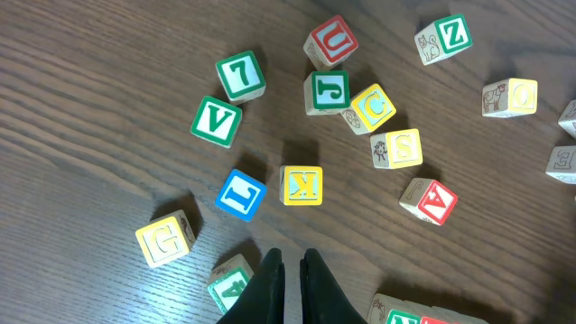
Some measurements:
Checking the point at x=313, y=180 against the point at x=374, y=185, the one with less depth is the point at x=313, y=180.
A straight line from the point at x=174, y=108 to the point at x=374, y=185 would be 7.3 inches long.
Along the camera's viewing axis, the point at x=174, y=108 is 9.5 inches out.
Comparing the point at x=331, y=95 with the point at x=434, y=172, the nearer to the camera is the point at x=331, y=95.
